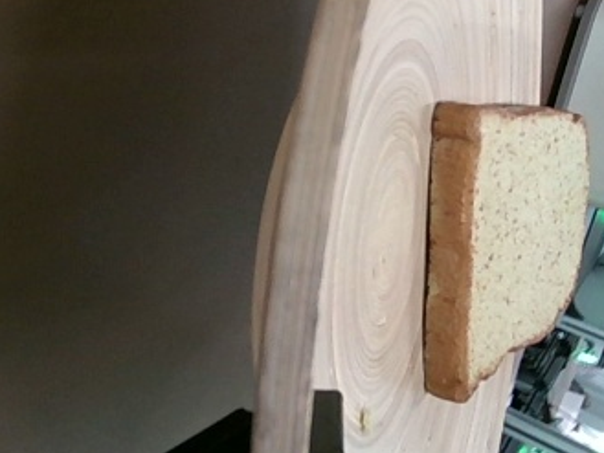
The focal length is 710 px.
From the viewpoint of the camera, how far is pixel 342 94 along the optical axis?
11.8cm

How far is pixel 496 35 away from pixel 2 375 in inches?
8.78

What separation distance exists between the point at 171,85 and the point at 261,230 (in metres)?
0.106

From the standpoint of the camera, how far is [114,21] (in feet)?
0.683

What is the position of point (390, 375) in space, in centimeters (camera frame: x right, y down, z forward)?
(3.0, 5.1, 24.9)

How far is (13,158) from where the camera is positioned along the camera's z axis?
197 millimetres

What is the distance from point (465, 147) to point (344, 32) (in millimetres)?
145

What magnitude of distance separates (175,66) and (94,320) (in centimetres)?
9.1

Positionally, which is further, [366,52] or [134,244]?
[134,244]

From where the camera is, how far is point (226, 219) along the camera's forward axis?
0.301 m

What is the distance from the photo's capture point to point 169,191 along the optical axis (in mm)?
260

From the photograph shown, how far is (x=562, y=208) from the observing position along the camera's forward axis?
32.5cm

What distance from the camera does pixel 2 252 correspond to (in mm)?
206

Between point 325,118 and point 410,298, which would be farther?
point 410,298

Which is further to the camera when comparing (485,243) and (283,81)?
(283,81)

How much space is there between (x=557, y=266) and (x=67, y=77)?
0.238 m

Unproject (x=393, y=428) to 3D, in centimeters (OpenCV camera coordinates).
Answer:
(3.2, 6.9, 25.2)

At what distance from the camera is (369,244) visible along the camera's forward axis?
0.730ft

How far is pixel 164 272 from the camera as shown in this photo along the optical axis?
0.275 m

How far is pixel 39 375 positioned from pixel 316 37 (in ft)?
0.544

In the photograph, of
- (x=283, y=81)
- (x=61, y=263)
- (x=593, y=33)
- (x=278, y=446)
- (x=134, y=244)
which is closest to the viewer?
(x=278, y=446)

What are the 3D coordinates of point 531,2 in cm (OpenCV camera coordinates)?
(10.3, -10.0, 30.7)

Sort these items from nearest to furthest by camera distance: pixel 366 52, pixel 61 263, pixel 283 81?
pixel 366 52 → pixel 61 263 → pixel 283 81
